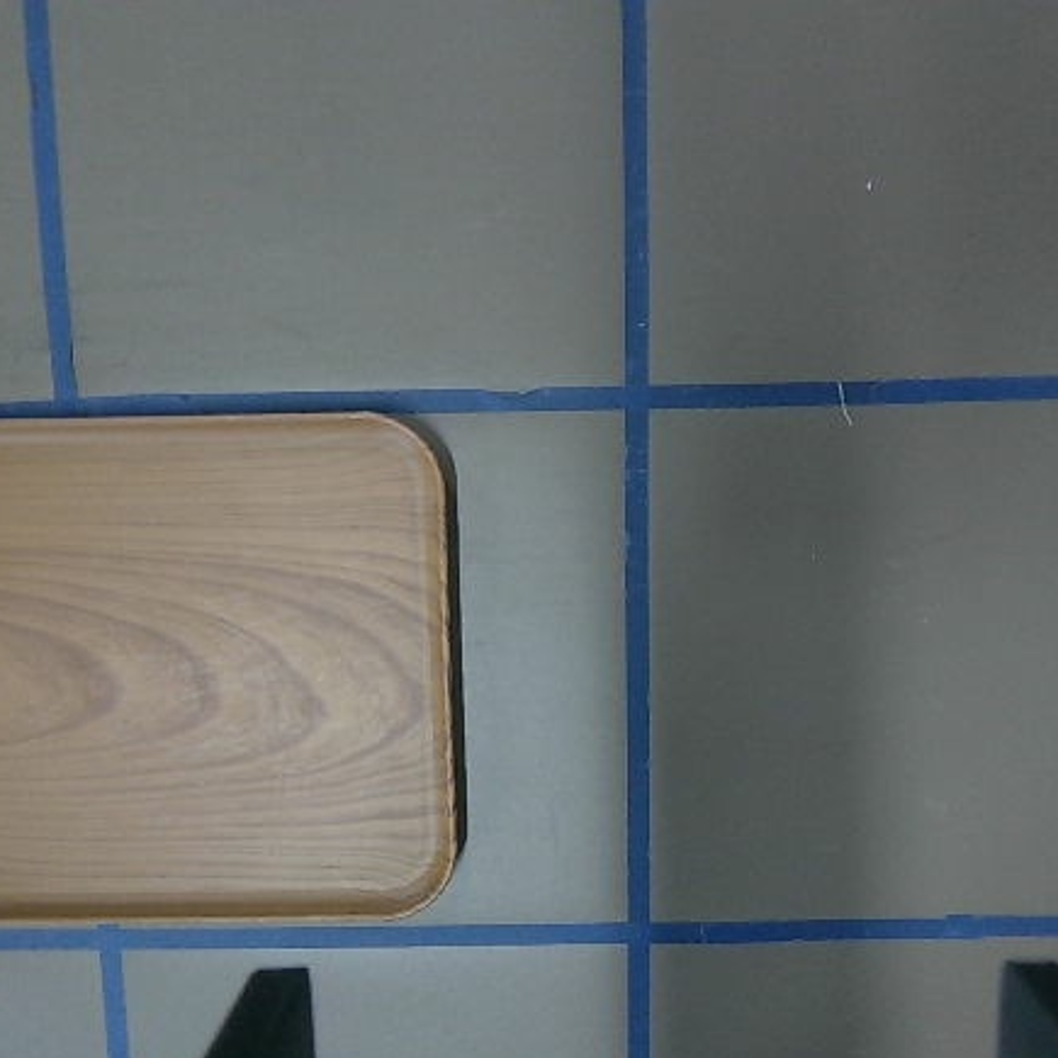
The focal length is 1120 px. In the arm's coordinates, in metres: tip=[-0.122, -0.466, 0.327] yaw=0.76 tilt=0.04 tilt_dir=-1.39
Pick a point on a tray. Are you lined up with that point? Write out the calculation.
Tray: pixel (113, 670)
Spot straight below the gripper: (606, 614)
Offset right in the image ≈ -0.218 m
Offset up in the image ≈ -0.023 m
Image right, in the arm's axes = (cos(yaw), sin(yaw)) = (cos(0.76), sin(0.76)) = (0.725, 0.689)
Image up, in the arm's axes = (-sin(yaw), cos(yaw)) = (-0.689, 0.725)
Move = offset right * image right + offset up * image up = -0.218 * (0.725, 0.689) + (-0.023) * (-0.689, 0.725) = (-0.142, -0.167) m
New position = tip + move = (-0.122, -0.466) + (-0.142, -0.167) = (-0.264, -0.633) m
Length of the move = sqrt((-0.142)^2 + (-0.167)^2) = 0.219 m
Lined up (within 0.02 m)? 0.219 >= 0.02, so no
